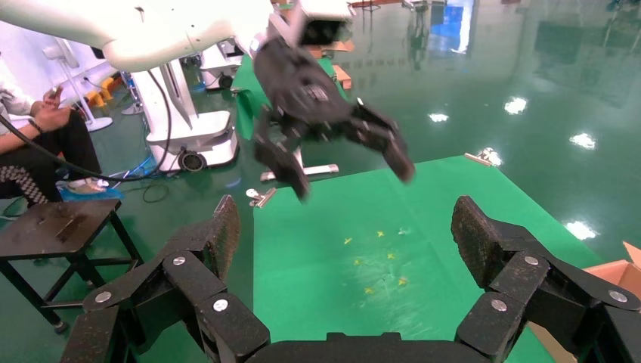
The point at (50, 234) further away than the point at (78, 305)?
nope

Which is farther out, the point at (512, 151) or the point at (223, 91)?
point at (223, 91)

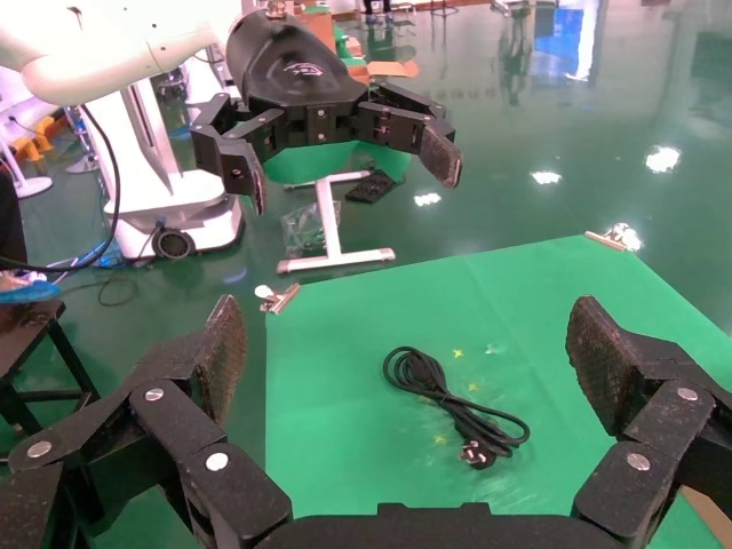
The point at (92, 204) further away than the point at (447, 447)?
yep

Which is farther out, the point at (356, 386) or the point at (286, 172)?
point at (286, 172)

